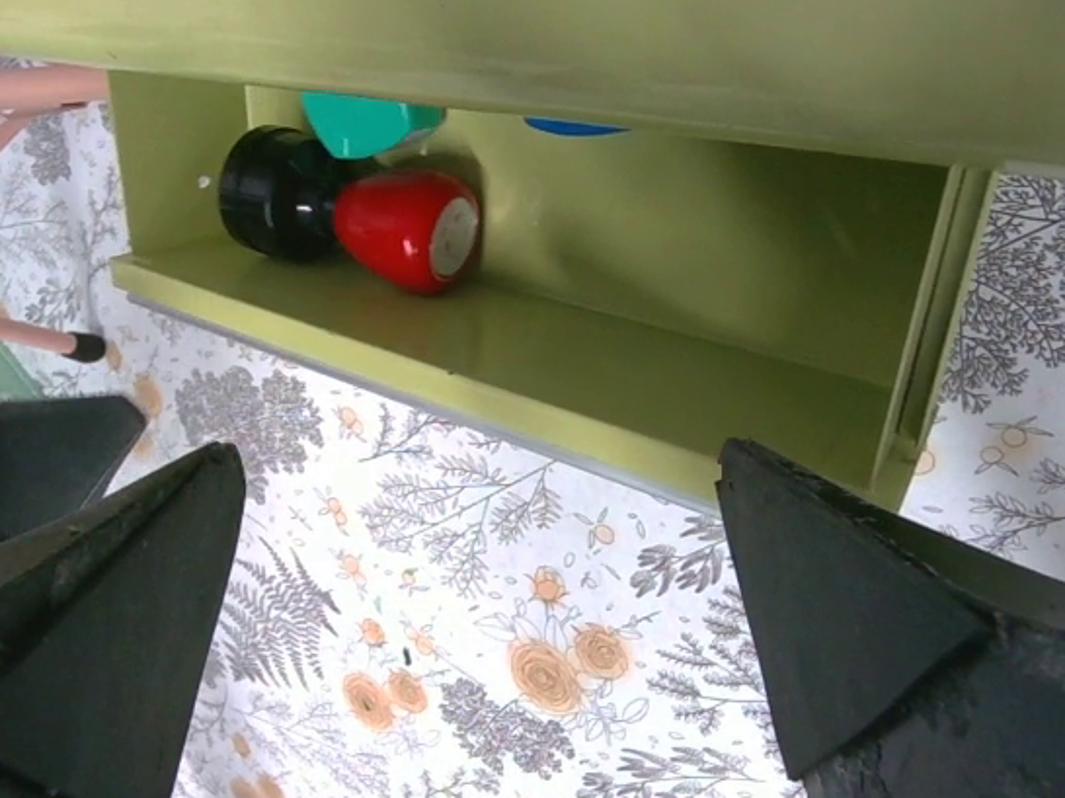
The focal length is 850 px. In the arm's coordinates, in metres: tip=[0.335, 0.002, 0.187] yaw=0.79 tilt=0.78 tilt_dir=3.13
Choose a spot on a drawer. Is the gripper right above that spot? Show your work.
Drawer: pixel (939, 20)
Where the gripper would land: (697, 314)
Error right in the picture ≈ 0.062 m
Error up in the picture ≈ 0.071 m
Picture right, in the arm's axes = (cos(yaw), sin(yaw)) = (cos(0.79), sin(0.79)) = (0.704, 0.710)
Picture up, in the arm's axes = (-sin(yaw), cos(yaw)) = (-0.710, 0.704)
Move = error right × picture right + error up × picture up = 0.062 × (0.704, 0.710) + 0.071 × (-0.710, 0.704) = (-0.007, 0.094) m
New position = tip + move = (0.335, 0.002) + (-0.007, 0.094) = (0.328, 0.096) m
Distance to move = √((-0.007)² + 0.094²) = 0.094 m
Lined up (within 0.02 m)? 0.094 ≥ 0.02, so no
